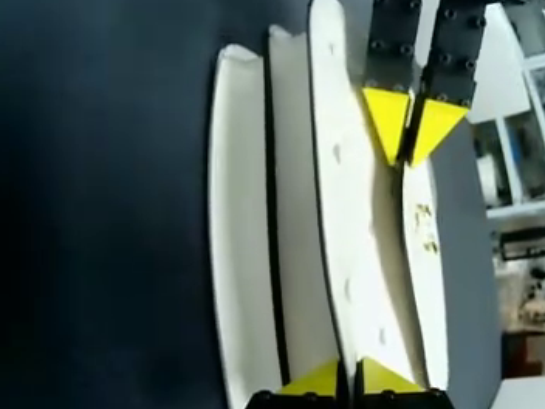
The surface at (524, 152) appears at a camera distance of 196.5 centimeters.
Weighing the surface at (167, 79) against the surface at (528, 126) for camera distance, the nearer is the surface at (167, 79).
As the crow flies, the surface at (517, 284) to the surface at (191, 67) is 479.8 centimeters.
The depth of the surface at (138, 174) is 12.3 centimeters.
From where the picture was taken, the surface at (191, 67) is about 14.9 centimeters away.
